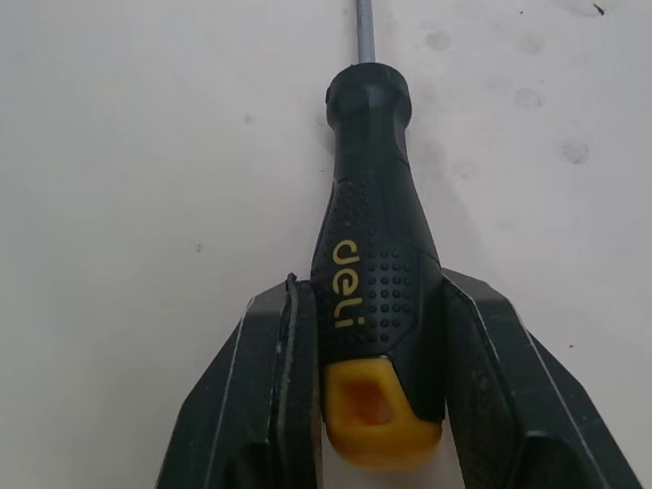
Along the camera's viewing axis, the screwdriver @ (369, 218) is 9 cm out.
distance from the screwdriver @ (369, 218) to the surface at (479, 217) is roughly 3 cm
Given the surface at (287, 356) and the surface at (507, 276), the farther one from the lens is the surface at (507, 276).
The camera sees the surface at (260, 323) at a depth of 7 cm.
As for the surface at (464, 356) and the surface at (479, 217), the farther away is the surface at (479, 217).
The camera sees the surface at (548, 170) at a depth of 10 cm.
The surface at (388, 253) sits 8 cm from the camera.
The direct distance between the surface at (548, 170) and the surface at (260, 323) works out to 7 cm.
